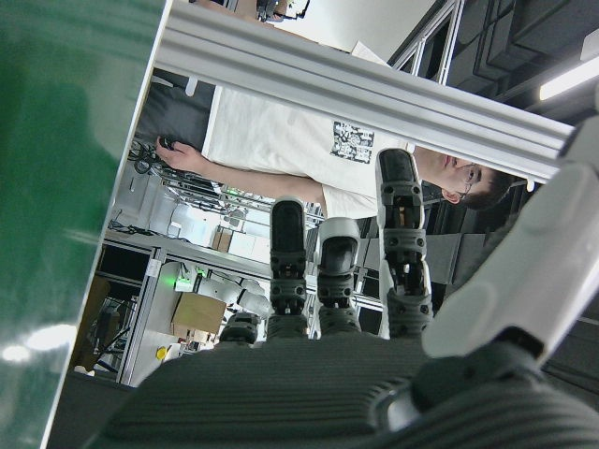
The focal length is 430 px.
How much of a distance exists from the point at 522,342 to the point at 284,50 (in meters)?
0.40

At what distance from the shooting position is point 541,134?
1.473 feet

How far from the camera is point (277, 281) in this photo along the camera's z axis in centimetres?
21.3

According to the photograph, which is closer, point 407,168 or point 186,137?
point 407,168

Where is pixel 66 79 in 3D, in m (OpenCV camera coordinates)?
(-0.071, -0.045, 0.132)

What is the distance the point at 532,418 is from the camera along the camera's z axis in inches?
2.68

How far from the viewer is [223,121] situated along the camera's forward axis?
3.752ft

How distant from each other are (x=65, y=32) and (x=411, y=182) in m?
0.14

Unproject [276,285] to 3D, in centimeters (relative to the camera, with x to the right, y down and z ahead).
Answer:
(-1.2, 2.8, 21.2)

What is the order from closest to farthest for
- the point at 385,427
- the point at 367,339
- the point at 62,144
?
the point at 385,427 → the point at 367,339 → the point at 62,144

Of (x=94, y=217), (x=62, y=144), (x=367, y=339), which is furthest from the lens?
(x=94, y=217)

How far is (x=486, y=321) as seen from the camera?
79 mm

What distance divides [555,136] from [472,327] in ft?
1.48

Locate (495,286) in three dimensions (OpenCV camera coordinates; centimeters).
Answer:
(3.6, 1.1, 8.1)

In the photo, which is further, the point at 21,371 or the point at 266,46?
the point at 266,46

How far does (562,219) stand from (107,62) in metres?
0.15

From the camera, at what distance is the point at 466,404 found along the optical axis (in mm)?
72

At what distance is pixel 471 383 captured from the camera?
0.07 meters

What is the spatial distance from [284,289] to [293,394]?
12.0 cm

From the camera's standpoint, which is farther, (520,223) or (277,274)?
(277,274)

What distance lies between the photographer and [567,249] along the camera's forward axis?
7.6cm

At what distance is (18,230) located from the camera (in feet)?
0.41
